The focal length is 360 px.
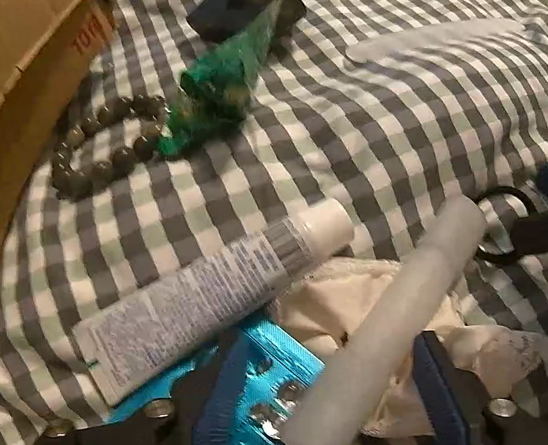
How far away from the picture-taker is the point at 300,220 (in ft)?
0.43

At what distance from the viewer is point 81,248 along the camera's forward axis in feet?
0.46

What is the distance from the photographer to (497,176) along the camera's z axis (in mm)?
162

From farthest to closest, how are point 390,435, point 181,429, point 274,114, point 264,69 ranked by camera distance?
point 264,69 > point 274,114 > point 390,435 > point 181,429

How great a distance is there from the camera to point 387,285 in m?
0.13

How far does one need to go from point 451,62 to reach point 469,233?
10.7cm

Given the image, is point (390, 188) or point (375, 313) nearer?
point (375, 313)

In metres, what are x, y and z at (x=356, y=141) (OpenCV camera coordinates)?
(0.037, -0.037, 0.157)

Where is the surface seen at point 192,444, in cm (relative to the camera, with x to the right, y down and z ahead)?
(-1.9, 4.6, 6.5)

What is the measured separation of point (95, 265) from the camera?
5.46 inches

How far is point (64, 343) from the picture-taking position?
0.13m

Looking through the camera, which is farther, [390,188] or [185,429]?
[390,188]

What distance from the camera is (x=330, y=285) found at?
0.13 metres

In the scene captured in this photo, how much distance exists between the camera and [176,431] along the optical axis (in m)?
0.07

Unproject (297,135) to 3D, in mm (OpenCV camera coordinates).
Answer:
(10, -41, 165)

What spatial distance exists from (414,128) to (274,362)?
0.393 feet

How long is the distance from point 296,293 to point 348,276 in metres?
0.02

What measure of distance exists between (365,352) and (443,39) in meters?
0.21

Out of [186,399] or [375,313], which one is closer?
[186,399]

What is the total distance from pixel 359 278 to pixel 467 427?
0.08 meters

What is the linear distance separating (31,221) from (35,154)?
4.0 centimetres

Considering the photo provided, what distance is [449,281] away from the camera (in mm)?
129

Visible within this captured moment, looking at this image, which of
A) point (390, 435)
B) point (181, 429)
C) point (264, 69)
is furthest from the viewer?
point (264, 69)
